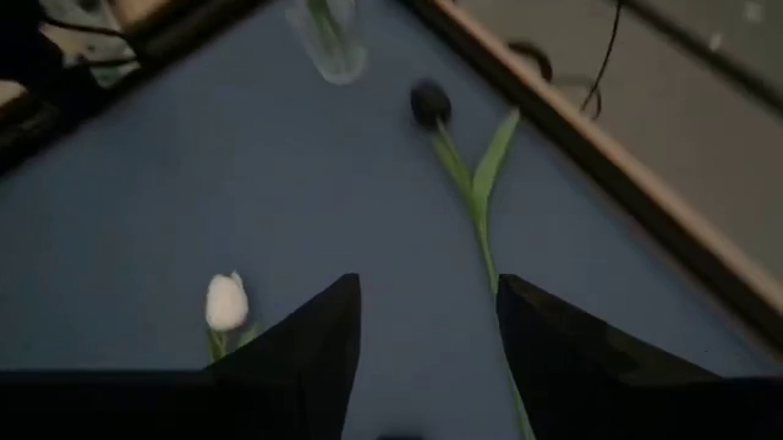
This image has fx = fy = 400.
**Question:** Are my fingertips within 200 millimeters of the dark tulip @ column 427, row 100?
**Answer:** no

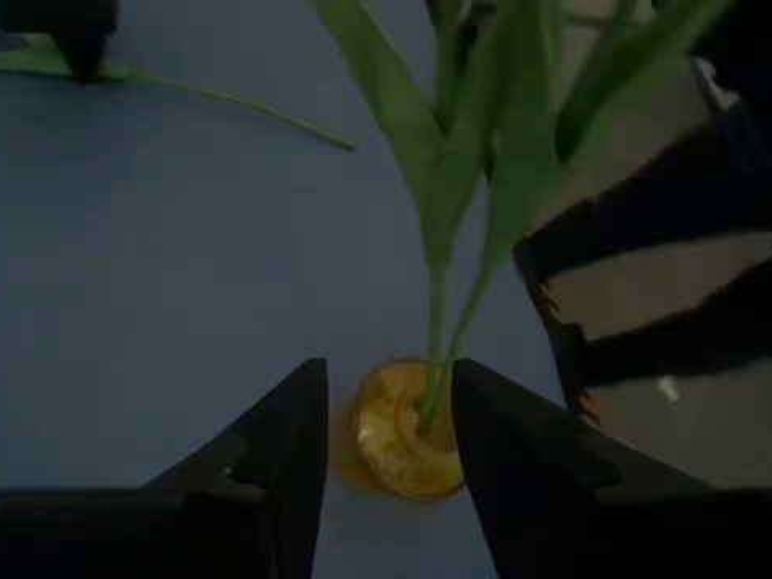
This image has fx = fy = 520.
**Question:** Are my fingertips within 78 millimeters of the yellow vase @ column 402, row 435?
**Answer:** no

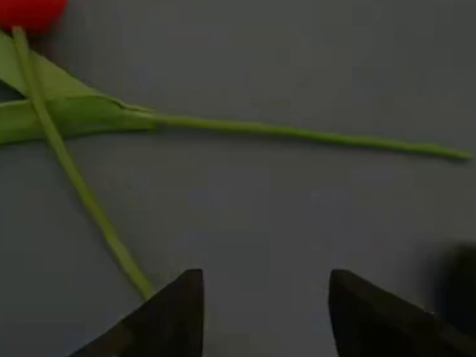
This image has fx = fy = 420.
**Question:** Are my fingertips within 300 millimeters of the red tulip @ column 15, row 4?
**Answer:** yes

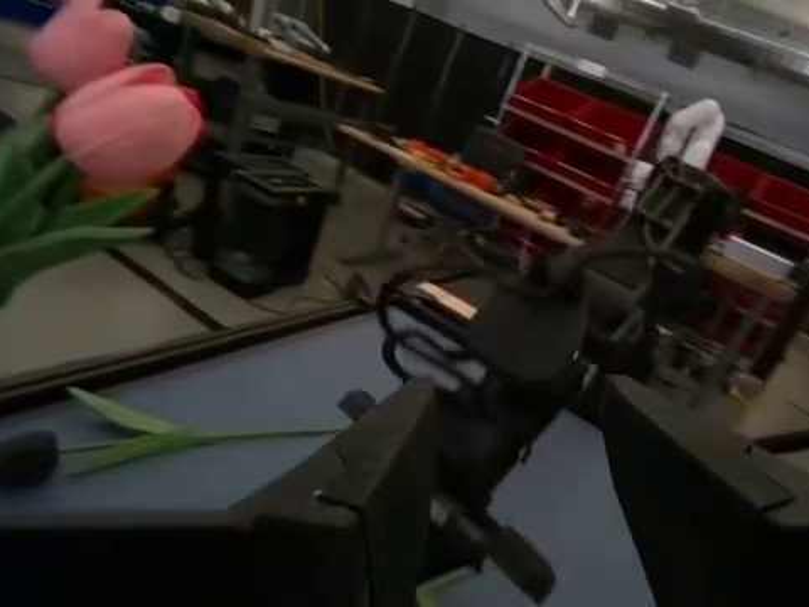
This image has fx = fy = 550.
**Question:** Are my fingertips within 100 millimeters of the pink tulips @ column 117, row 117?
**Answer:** no

